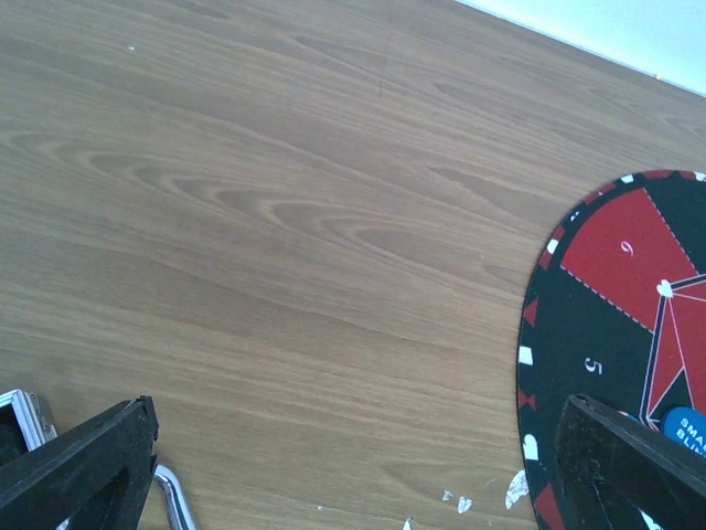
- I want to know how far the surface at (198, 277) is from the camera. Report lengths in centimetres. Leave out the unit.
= 25.7
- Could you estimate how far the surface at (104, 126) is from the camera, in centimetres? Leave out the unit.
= 27.9
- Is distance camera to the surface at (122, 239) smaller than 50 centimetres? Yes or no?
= Yes.
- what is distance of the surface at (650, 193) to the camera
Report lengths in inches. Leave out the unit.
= 15.3
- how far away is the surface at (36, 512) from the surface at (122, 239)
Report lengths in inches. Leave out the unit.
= 8.6
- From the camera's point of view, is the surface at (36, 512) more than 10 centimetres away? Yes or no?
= No.
